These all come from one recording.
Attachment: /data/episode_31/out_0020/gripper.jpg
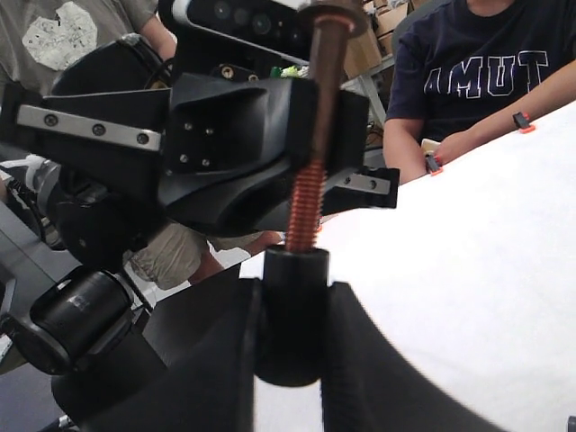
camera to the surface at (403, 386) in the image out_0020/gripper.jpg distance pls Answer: ~0.070 m
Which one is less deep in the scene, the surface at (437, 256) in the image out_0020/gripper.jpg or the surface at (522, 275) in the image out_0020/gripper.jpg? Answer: the surface at (522, 275) in the image out_0020/gripper.jpg
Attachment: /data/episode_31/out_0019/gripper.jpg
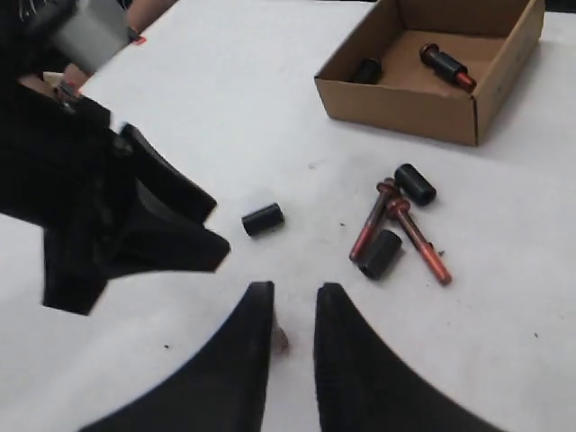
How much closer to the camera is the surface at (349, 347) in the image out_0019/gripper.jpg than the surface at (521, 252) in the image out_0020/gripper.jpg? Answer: 0.324 m
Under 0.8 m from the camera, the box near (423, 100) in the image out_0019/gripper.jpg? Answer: yep
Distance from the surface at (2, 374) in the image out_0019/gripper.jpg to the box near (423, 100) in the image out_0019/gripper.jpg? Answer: ~0.441 m
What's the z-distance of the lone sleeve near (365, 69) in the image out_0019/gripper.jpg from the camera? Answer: ~0.451 m
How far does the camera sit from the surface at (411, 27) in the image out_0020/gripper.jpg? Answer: ~1.016 m
